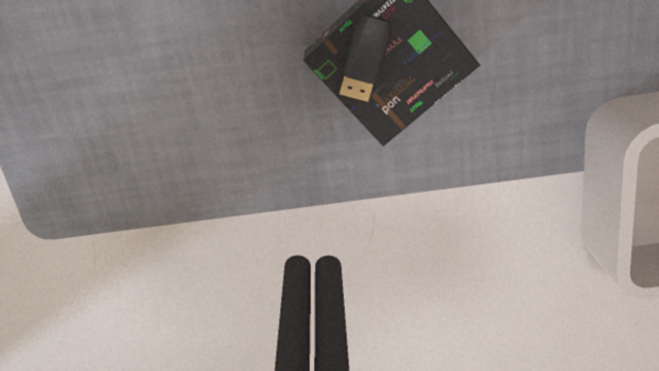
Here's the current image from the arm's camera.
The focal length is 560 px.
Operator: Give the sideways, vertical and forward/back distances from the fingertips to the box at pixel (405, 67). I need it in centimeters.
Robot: 4.4 right, 3.6 up, 12.9 forward
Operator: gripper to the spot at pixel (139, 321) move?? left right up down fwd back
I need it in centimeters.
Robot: 11.4 left, 13.3 down, 16.0 forward
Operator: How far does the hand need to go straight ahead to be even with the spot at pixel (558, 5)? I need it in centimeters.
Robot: 15.6
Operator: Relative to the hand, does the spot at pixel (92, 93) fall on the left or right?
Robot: left
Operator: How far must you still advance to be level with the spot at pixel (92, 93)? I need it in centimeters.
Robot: 16.0
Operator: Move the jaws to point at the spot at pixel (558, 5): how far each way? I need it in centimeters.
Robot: 12.4 right, 6.2 up
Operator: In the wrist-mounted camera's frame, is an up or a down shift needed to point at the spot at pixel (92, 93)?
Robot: up
